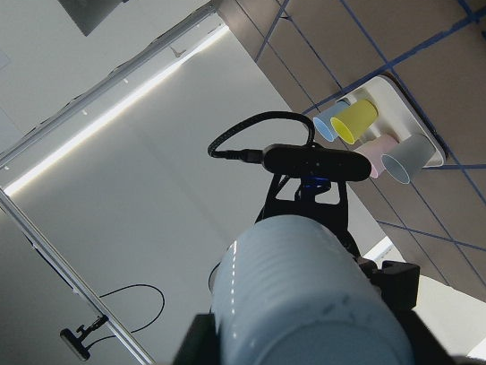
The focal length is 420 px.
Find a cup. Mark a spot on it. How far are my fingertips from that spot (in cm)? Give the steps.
Where the fingertips would meet: pixel (304, 330), depth ≈ 16.0 cm
Cup: pixel (412, 153), depth ≈ 80.2 cm
Forward = object depth - fingertip depth = 80.2 - 16.0 = 64.2 cm
Right of the fingertips ≈ 25.5 cm
Down from the fingertips ≈ -10.9 cm
Distance = √(forward² + right² + down²) = √(64.2² + 25.5² + (-10.9)²) = 69.9 cm
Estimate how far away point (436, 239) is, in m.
1.145
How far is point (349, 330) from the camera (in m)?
0.117
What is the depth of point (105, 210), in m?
2.398
